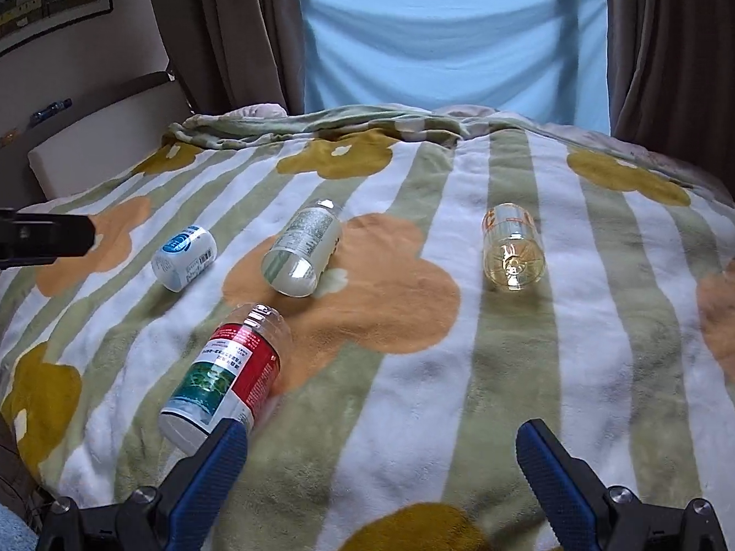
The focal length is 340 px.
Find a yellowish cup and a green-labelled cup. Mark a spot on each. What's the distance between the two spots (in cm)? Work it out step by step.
Yellowish cup: at (511, 253), depth ≈ 29.2 cm
Green-labelled cup: at (301, 255), depth ≈ 30.8 cm
Offset in the image plane ≈ 19.5 cm
Depth offset = 30.8 − 29.2 = 1.6 cm
Distance = √(offset in the image plane² + depth offset²) = √(19.5² + 1.6²) = 19.6 cm
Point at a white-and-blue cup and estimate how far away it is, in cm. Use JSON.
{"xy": [184, 258], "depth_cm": 35.0}
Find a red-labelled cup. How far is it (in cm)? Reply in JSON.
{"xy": [227, 373], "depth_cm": 20.4}
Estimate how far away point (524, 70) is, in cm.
79.3
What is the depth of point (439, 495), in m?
0.181
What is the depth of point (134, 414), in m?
0.246
